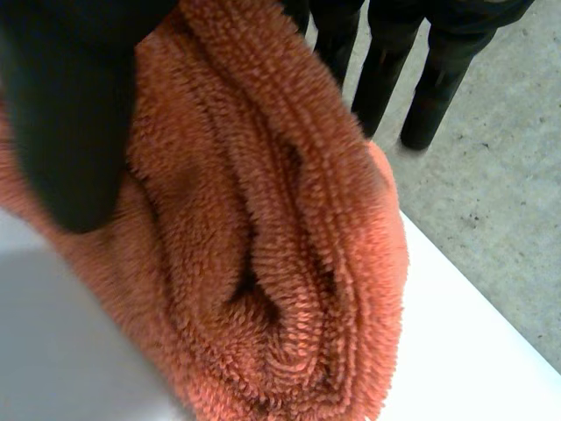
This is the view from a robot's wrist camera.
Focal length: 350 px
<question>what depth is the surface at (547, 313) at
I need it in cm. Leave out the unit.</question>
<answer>51.6</answer>
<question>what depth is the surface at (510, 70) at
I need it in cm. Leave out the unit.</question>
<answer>53.4</answer>
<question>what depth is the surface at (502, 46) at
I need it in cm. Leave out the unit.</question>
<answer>53.9</answer>
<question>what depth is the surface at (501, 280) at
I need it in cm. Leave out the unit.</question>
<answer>54.5</answer>
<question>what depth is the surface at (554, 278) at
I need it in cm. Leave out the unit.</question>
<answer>51.2</answer>
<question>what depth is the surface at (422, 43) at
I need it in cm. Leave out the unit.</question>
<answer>59.6</answer>
